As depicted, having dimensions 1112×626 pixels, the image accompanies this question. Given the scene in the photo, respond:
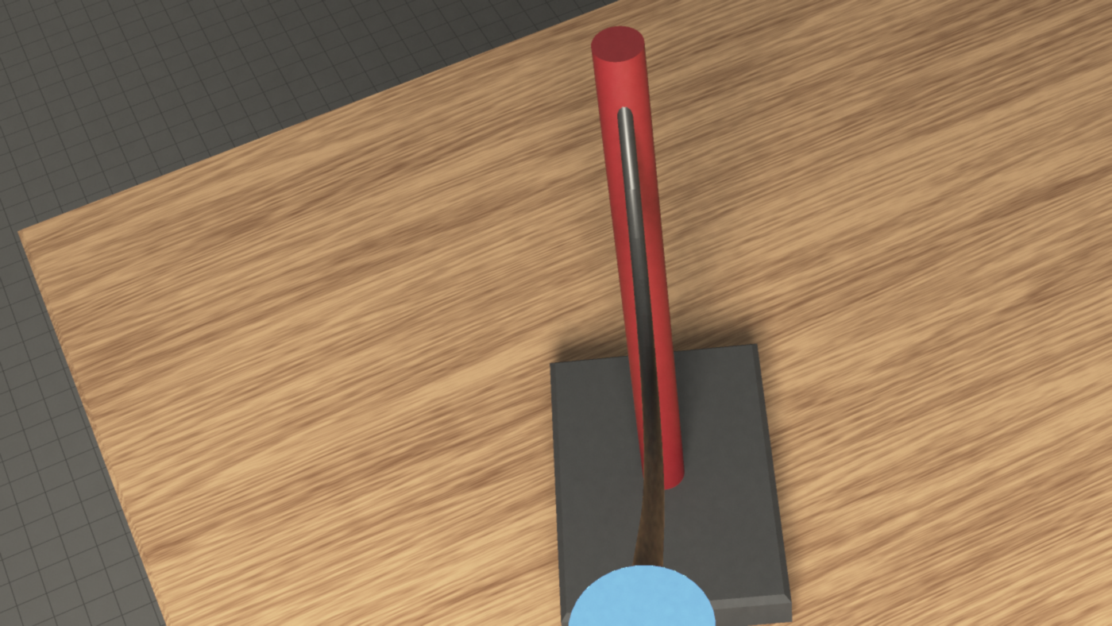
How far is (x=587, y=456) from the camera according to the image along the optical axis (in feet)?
2.10

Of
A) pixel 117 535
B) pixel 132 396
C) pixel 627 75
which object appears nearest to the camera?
pixel 627 75

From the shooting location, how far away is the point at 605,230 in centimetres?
72.3

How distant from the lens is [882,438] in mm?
649

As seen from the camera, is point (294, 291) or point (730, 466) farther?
point (294, 291)

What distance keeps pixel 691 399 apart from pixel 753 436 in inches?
1.01

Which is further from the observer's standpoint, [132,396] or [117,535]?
[117,535]

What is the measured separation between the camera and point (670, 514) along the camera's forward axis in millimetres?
620

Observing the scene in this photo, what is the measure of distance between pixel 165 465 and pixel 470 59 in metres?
0.22

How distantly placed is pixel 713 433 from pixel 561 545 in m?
0.06

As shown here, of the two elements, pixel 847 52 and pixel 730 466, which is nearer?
pixel 730 466

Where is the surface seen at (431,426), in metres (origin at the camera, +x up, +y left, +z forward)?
(-0.039, 0.042, 0.672)

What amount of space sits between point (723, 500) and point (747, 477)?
11mm

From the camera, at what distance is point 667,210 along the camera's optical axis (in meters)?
0.73

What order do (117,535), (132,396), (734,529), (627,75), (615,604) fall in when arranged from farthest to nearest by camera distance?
(117,535) → (132,396) → (734,529) → (627,75) → (615,604)

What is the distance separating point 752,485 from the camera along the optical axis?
2.048 ft

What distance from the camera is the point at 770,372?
0.67 meters

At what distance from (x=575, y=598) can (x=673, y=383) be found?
7.4 centimetres

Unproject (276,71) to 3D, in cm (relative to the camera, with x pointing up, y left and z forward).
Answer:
(23.3, 27.0, 190.5)

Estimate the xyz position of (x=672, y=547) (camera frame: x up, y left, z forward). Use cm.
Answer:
(-7.3, -3.6, 61.2)

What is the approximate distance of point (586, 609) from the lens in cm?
21.1

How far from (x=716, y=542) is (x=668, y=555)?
1.6 centimetres

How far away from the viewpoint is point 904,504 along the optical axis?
63.2 cm
